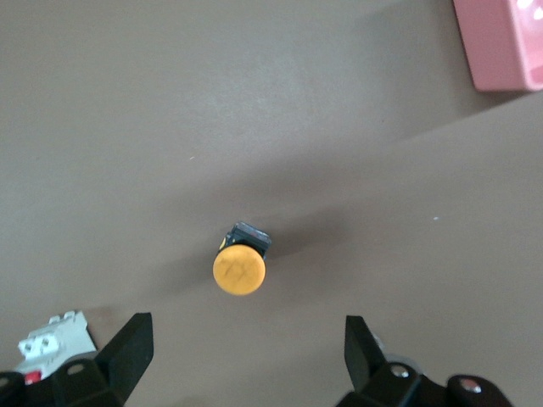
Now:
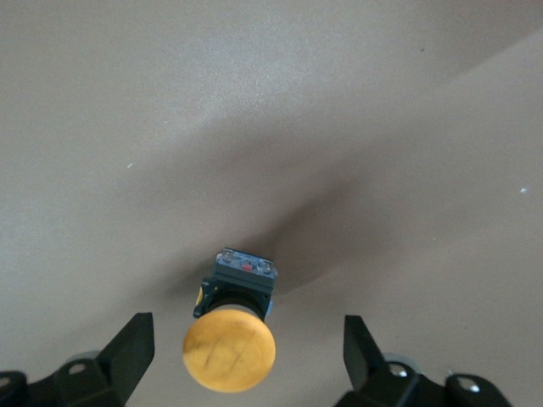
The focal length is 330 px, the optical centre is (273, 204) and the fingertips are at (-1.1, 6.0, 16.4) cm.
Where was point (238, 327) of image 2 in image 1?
[247, 255]
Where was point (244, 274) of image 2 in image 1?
[251, 237]
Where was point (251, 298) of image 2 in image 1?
[255, 248]
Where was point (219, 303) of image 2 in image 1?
[236, 244]
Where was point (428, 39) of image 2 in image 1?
[386, 115]
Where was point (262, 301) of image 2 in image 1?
[261, 252]
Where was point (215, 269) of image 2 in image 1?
[233, 230]
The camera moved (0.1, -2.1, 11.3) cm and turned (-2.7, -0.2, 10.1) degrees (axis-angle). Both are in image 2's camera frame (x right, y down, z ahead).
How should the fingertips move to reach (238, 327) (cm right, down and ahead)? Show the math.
Match in image 1: (247, 255)
Lens distortion: small
Without the rotation = (247, 255) rotated by (2.7, 0.2, -10.1) degrees = (256, 243)
Disparity in y = 243 - 327 = -84 px
Pixels from centre = 243 - 204 = 39 px
Depth = (focal length · move down - pixels from centre · move ahead) / disparity = (330 · (-2.1) - 39 · 11.3) / (-84) = (-693 - 440.7) / (-84) = -1133.7 / (-84) = 13.5 cm
Right of the camera = (x - centre x) · depth / focal length = (238 - 273) · 13.5 / 330 = -1.4 cm
Down from the camera = (y - centre y) · depth / focal length = (327 - 204) · 13.5 / 330 = 5.0 cm
From the fingertips = (right, down, depth) - fingertips = (-1.4, 5.0, 13.5) - (-1.1, 6.0, 16.4) = (-0.3, -1.0, -2.9) cm
Between the fingers? maybe
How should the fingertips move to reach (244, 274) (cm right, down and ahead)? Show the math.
Match in image 1: (251, 237)
Lens distortion: small
Without the rotation = (251, 237) rotated by (2.7, 0.2, -10.1) degrees = (257, 225)
Disparity in y = 225 - 274 = -49 px
Pixels from centre = 225 - 204 = 21 px
Depth = (focal length · move down - pixels from centre · move ahead) / disparity = (330 · (-2.1) - 21 · 11.3) / (-49) = (-693 - 237.3) / (-49) = -930.3 / (-49) = 19.0 cm
Right of the camera = (x - centre x) · depth / focal length = (244 - 273) · 19.0 / 330 = -1.7 cm
Down from the camera = (y - centre y) · depth / focal length = (274 - 204) · 19.0 / 330 = 4.0 cm
From the fingertips = (right, down, depth) - fingertips = (-1.7, 4.0, 19.0) - (-1.1, 6.0, 16.4) = (-0.6, -2.0, 2.6) cm
Between the fingers? no
